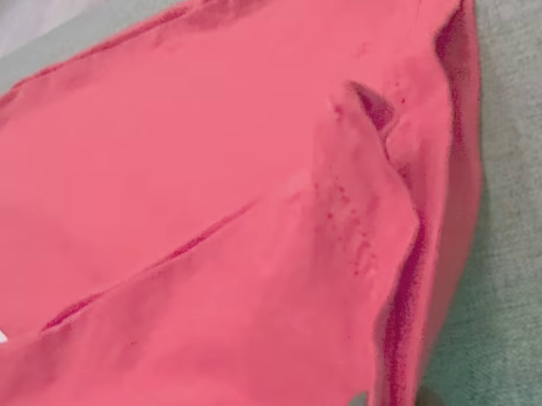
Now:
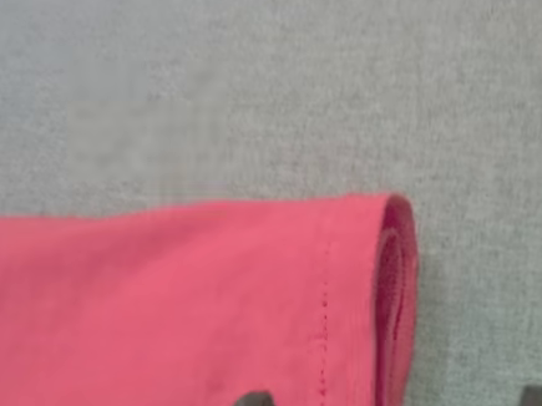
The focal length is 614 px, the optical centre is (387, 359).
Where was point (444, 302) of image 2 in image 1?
out of view
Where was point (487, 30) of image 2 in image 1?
out of view
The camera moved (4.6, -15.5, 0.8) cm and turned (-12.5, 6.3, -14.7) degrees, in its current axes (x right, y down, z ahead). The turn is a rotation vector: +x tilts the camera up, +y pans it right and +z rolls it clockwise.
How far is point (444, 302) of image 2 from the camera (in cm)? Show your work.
Match in image 1: out of view, so can't triangulate
Depth: about 15.9 cm
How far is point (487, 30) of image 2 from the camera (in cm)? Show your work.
Match in image 1: out of view, so can't triangulate
Depth: about 20.0 cm
